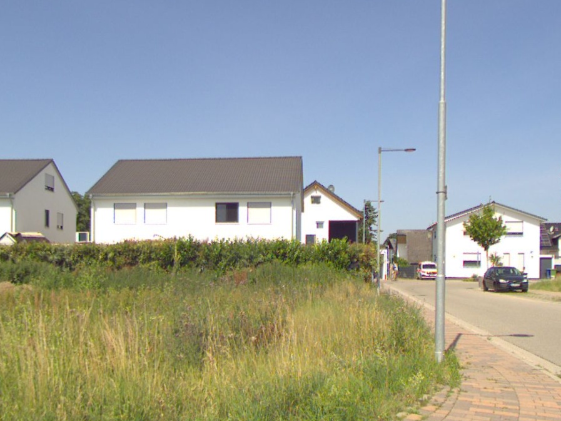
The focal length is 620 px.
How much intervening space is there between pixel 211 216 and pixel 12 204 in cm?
1406

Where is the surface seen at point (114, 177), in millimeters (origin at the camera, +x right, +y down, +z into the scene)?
(-11864, -2223, 43676)

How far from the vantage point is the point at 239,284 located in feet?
74.2

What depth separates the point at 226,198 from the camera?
40.9m

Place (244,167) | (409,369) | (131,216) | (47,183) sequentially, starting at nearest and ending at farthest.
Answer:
(409,369)
(131,216)
(244,167)
(47,183)

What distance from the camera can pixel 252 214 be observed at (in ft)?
134

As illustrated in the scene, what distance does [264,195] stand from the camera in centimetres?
4077

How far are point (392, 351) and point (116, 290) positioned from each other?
555 inches

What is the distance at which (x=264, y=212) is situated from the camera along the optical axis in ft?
134

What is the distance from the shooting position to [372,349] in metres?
8.23

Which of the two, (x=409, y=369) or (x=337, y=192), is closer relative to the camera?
(x=409, y=369)

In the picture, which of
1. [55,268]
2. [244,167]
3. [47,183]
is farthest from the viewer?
[47,183]

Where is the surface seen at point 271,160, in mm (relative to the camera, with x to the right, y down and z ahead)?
(-759, -3507, 46332)

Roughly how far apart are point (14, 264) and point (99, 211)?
14091 millimetres

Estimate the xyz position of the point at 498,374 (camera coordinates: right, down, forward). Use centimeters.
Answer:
(291, 213, 847)

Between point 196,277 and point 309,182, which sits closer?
point 196,277

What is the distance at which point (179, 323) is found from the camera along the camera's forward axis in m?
9.18

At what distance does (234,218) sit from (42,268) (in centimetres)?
1801

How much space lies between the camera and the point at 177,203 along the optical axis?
41.1 meters

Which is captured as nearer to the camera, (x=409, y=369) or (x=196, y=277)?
(x=409, y=369)

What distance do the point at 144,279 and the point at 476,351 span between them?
1527cm

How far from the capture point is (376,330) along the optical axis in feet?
29.1

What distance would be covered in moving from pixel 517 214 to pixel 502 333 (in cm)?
5259
